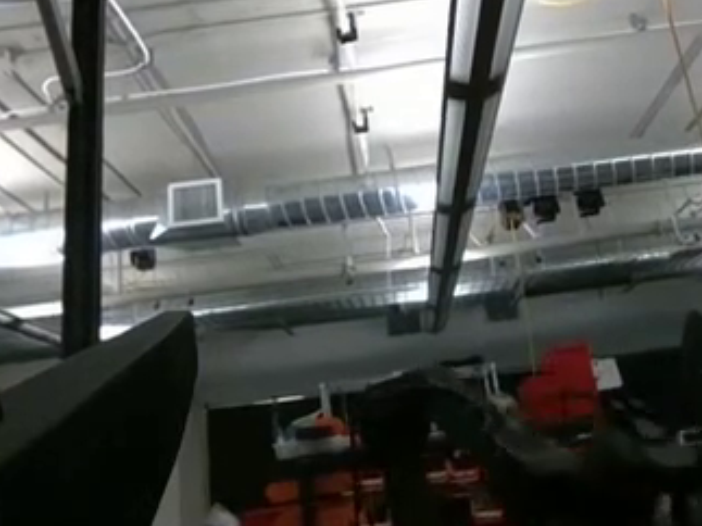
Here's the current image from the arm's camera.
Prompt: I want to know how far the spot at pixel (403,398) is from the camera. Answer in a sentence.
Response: I'd estimate 0.78 m.

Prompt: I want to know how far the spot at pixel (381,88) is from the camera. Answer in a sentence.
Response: I'd estimate 3.24 m.

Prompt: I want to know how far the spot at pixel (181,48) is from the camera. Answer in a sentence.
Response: I'd estimate 2.86 m.

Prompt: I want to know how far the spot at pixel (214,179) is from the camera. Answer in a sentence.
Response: I'd estimate 3.85 m.

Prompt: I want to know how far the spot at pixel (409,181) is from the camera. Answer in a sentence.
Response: I'd estimate 3.81 m.

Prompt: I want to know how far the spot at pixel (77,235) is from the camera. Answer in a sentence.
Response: I'd estimate 0.78 m.

